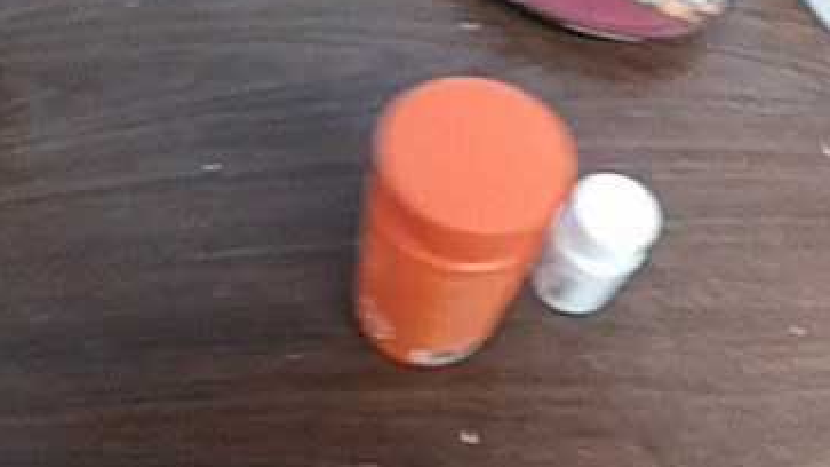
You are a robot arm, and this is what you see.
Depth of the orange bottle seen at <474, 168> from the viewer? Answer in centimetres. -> 19.9 centimetres.
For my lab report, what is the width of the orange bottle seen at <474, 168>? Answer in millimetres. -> 52 millimetres.
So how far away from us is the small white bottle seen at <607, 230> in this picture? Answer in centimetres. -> 25.7 centimetres.
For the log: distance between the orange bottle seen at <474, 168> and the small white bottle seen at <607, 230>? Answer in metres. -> 0.077 metres.
